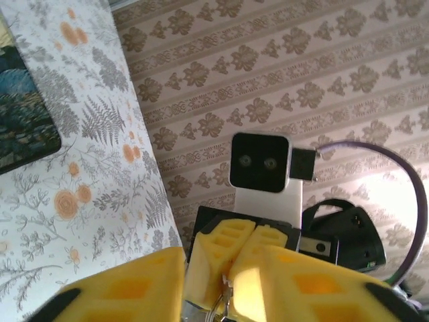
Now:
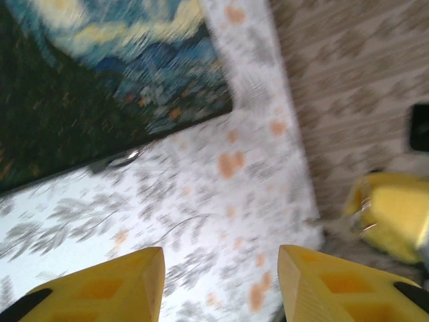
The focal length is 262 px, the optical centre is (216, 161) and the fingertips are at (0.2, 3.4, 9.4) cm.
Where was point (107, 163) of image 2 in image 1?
out of view
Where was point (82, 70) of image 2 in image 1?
out of view
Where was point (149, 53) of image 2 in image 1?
out of view
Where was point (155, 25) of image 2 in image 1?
out of view
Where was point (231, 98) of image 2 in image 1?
[61, 132]
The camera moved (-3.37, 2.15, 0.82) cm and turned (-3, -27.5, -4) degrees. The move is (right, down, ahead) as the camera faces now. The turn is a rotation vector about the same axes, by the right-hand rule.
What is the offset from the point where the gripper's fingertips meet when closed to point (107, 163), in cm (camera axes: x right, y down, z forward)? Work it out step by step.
In image 1: out of view, so can't triangulate
Depth by eye ~ 22.8 cm
Right of the camera = (x - centre x) * depth / focal length = (107 - 216) * 22.8 / 262 = -9.5 cm
Down from the camera = (y - centre y) * depth / focal length = (163 - 161) * 22.8 / 262 = 0.2 cm
From the fingertips = (right, down, depth) - fingertips = (-9.5, 0.2, 22.8) - (0.2, 3.4, 9.4) = (-9.7, -3.2, 13.4) cm
Would the fingertips close on that exact spot? no
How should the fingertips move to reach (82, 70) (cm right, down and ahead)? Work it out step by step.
In image 1: out of view, so can't triangulate
Depth by eye ~ 14.7 cm
Right of the camera = (x - centre x) * depth / focal length = (82 - 216) * 14.7 / 262 = -7.5 cm
Down from the camera = (y - centre y) * depth / focal length = (70 - 161) * 14.7 / 262 = -5.1 cm
From the fingertips = (right, down, depth) - fingertips = (-7.5, -5.1, 14.7) - (0.2, 3.4, 9.4) = (-7.7, -8.5, 5.3) cm
Would the fingertips close on that exact spot? no
